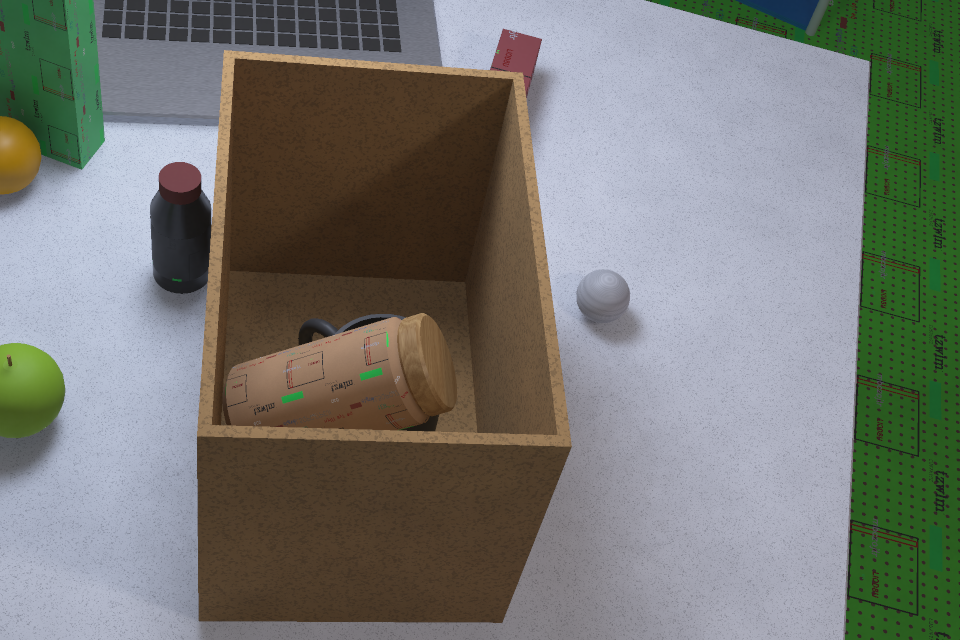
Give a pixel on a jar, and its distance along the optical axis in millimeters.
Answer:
[348, 380], 800 millimeters

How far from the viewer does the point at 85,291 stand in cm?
101.3

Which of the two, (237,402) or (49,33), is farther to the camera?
(49,33)

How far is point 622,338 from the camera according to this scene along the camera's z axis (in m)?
1.069

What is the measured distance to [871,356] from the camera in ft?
7.028

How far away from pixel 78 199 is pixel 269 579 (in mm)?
399

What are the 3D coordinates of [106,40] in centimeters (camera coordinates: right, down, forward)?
(-32.5, -24.3, 116.7)

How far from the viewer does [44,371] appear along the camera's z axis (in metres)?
0.900

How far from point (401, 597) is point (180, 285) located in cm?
31.3

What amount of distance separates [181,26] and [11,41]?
8.46 inches

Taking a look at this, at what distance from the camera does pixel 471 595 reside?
86.4 cm

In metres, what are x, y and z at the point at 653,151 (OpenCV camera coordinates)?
(0.156, -0.152, 1.209)

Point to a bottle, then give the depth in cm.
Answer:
(180, 229), 96.9 cm

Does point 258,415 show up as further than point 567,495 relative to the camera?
No

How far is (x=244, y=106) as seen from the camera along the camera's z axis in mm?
909

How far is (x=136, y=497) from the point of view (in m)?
0.914

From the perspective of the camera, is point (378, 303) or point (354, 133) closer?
point (354, 133)

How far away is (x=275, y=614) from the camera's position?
86.6 cm

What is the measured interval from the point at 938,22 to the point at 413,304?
2.032m
